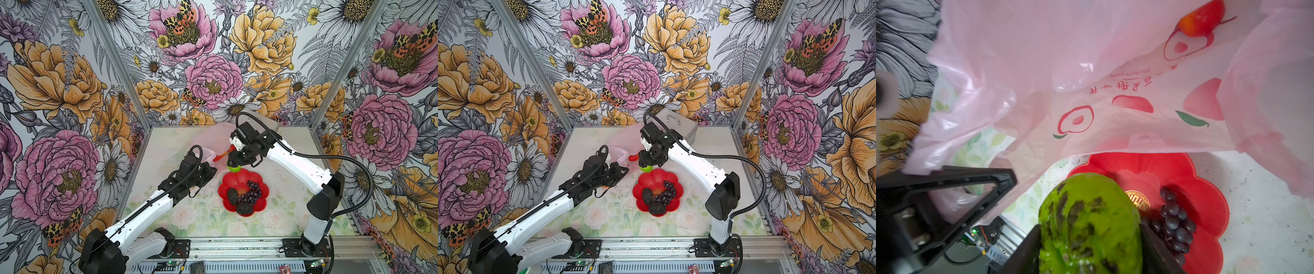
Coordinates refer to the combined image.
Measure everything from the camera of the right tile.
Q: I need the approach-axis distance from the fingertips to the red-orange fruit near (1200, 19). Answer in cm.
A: 21.4
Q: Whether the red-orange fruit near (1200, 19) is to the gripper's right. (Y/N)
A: Y
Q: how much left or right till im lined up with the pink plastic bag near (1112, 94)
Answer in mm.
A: 45 right
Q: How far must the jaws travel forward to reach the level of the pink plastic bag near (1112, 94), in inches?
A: 9.2
